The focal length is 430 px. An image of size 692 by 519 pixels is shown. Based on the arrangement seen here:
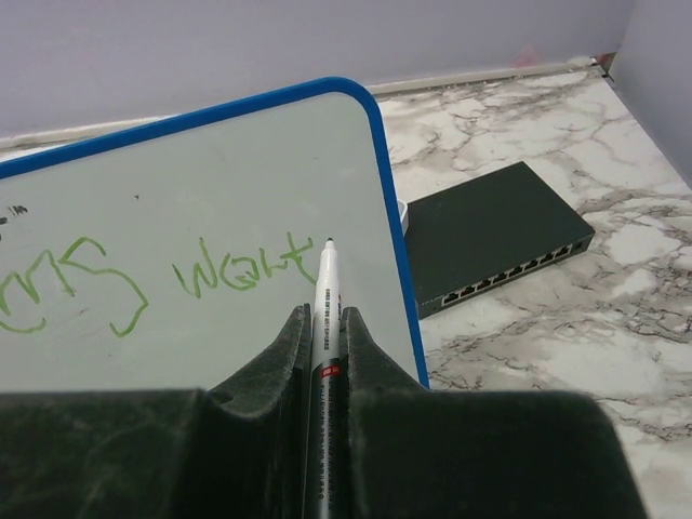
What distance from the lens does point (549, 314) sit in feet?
1.067

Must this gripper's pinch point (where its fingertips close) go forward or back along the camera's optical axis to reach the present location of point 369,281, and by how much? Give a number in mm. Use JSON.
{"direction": "forward", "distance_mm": 61}

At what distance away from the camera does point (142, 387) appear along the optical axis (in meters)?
0.223

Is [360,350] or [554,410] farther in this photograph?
[360,350]

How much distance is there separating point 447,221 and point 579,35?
14.28 inches

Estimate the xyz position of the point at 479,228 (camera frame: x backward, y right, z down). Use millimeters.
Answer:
(-356, 109, -29)

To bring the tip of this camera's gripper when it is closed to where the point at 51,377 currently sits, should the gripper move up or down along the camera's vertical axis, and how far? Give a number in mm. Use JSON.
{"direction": "down", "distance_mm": 39}

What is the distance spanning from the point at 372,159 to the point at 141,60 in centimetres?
48.3

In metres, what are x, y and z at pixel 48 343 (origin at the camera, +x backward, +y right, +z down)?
(-0.205, -0.148, 0.039)

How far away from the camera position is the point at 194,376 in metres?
0.223

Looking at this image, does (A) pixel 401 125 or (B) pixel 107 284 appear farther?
(A) pixel 401 125

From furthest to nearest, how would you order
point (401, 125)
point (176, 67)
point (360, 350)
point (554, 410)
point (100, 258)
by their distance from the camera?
point (176, 67), point (401, 125), point (100, 258), point (360, 350), point (554, 410)

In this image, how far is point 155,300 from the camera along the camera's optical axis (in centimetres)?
20.2

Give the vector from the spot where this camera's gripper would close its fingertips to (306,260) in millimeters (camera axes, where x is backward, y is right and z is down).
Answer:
(-54, -15, -21)

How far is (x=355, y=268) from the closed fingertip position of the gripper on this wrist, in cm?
6.1

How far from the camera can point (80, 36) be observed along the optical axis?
50.3 centimetres

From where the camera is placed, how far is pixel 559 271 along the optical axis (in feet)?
1.137

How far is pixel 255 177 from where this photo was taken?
18.5 cm

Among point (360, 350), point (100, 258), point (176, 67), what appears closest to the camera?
point (360, 350)

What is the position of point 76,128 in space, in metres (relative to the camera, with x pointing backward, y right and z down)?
(-0.596, -0.388, -0.192)

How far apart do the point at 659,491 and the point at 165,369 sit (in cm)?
29.1

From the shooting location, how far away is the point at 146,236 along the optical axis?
0.620 ft

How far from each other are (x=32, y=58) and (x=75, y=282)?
49.8 cm

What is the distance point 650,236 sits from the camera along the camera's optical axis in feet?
1.170

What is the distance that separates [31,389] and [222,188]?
149 millimetres

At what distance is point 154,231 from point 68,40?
47.8 cm

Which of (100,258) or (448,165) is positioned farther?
(448,165)
